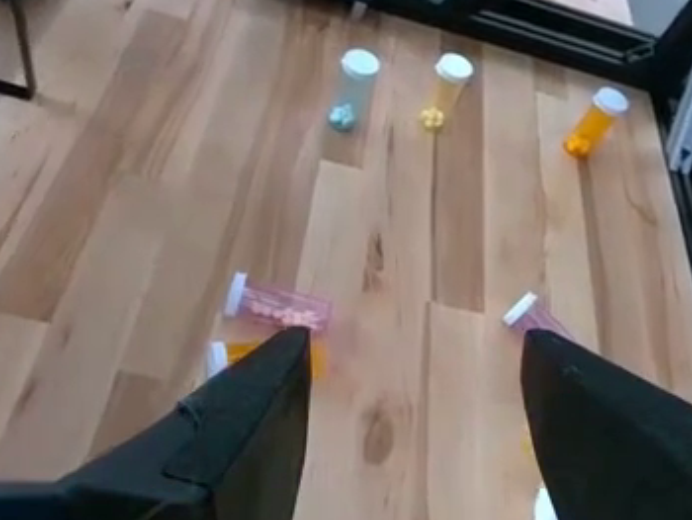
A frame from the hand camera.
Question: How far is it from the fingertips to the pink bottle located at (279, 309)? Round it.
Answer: 30 cm.

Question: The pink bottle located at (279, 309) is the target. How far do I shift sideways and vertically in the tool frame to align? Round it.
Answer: 7 cm to the left, 12 cm down.

